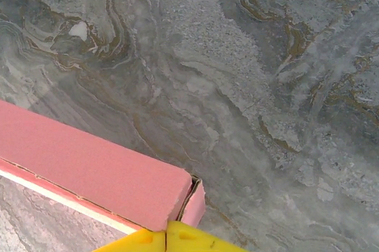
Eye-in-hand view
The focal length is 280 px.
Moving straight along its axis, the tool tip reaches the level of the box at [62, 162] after 2.1 cm.
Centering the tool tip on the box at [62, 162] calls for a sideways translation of 3.9 cm left.
